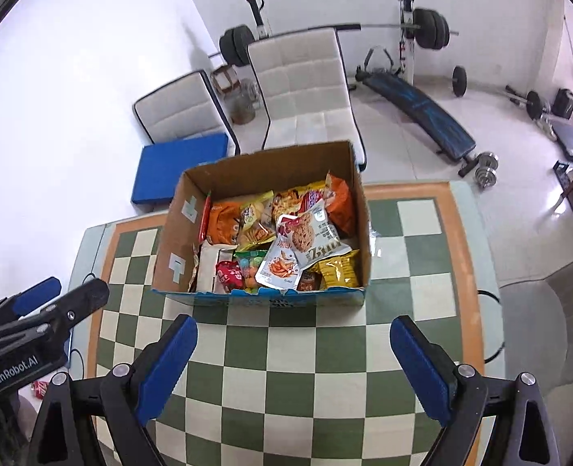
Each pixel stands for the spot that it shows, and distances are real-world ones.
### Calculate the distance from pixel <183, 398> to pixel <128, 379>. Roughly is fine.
0.49m.

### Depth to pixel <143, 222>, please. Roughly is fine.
0.69m.

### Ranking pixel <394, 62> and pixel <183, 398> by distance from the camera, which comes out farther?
Pixel <394, 62>.

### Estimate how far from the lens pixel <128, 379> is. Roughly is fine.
0.07m.

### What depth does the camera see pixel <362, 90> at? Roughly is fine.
1.77m.

